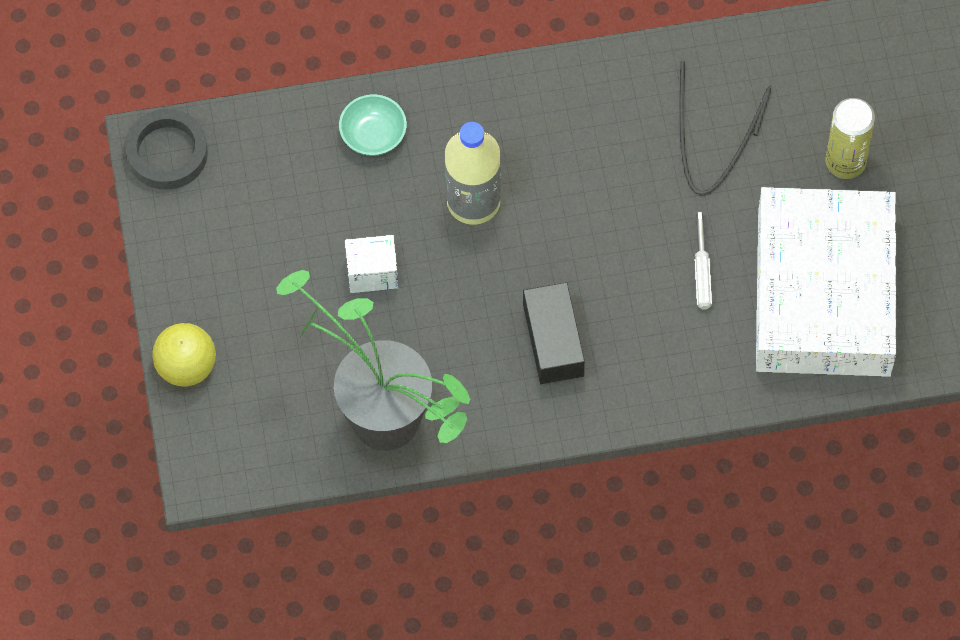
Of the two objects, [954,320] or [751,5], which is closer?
[954,320]

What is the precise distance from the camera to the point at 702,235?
485.1cm

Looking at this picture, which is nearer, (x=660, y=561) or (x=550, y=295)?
(x=550, y=295)

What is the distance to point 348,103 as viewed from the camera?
4948 mm

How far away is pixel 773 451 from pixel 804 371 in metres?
0.734

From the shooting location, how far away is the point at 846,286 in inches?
187.29

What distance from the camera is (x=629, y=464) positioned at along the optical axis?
5498mm

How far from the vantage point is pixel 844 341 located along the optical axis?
4.727m

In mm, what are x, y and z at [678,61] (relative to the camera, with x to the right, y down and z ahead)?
(260, -339, 4968)

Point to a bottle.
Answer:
[472, 175]

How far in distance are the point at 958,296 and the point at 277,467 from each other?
89.4cm

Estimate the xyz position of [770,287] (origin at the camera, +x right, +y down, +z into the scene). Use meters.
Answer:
(0.365, -0.041, 4.758)

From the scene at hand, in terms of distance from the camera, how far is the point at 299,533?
5459 millimetres

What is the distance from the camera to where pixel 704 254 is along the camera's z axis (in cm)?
483.6

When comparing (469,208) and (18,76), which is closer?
(469,208)

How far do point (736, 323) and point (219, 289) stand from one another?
2.169ft

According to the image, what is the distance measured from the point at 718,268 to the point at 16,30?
1.439 m

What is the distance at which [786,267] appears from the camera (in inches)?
187.74
